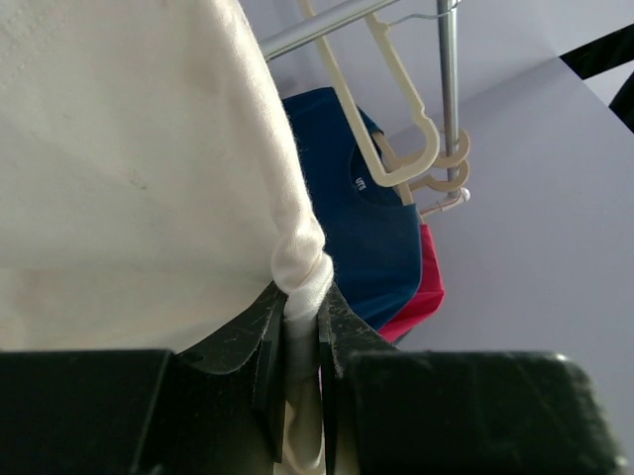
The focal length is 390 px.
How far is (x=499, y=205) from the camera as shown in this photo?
2.803 ft

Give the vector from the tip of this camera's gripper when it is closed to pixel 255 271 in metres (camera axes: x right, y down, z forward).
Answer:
(-0.019, -0.005, 0.002)

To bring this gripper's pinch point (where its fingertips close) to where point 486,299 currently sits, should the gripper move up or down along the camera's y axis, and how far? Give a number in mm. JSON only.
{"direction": "down", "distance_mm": 101}

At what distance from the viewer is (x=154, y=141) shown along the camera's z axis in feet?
0.491

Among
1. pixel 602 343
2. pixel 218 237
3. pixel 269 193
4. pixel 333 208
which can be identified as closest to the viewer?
pixel 269 193

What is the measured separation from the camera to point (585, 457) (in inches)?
1.14

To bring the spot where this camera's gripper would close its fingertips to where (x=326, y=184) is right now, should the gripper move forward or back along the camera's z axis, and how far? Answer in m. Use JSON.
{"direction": "forward", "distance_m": 0.493}

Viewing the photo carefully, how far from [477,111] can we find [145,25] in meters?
0.944

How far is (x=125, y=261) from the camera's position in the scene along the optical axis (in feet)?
0.526

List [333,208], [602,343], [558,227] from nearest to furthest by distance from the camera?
[333,208] < [602,343] < [558,227]

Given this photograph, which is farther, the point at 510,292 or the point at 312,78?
the point at 510,292

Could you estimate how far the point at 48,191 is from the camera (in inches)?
5.99

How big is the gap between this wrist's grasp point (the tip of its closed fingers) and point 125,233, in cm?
7.6

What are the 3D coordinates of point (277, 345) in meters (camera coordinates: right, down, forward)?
(-0.010, 0.023, 0.088)

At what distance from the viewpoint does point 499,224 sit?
84.3 centimetres

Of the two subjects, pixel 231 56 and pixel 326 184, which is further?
pixel 326 184

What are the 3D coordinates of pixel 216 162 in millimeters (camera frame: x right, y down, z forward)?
(-39, -30, 146)

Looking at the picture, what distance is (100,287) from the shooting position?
16.4cm

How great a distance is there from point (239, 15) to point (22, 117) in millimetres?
92

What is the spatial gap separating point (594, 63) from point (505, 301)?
73.2cm

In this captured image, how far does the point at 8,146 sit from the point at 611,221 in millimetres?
951

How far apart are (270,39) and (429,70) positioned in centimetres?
54.8

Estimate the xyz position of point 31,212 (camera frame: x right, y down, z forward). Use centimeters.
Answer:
(-11.6, -1.2, 15.4)

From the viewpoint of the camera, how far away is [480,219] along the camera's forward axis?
33.76 inches

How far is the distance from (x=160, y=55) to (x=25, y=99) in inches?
2.16

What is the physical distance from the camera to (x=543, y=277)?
30.88 inches

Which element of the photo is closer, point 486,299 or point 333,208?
point 333,208
